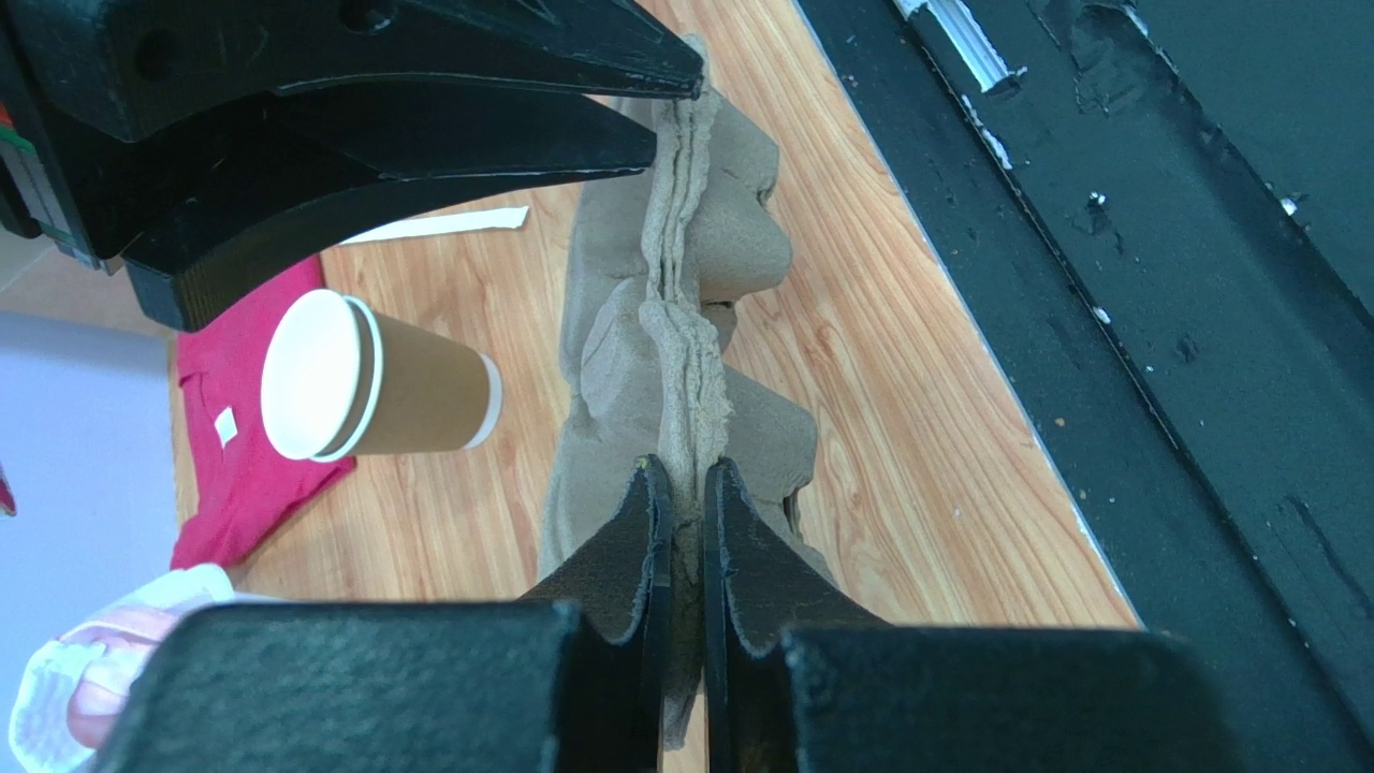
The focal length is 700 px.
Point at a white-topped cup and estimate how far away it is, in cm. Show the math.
Pixel: (379, 388)
Endpoints: (381, 315), (381, 453)
Size in the image = 453 - 315 = 138 px
True size ≈ 7.3 cm
Depth = focal length * true size / size in the image = 700 * 7.3 / 138 = 37.0 cm
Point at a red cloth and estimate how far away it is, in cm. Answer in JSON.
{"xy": [254, 484], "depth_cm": 54.5}
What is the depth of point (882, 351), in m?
0.298
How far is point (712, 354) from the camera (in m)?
0.150
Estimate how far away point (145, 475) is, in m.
0.660
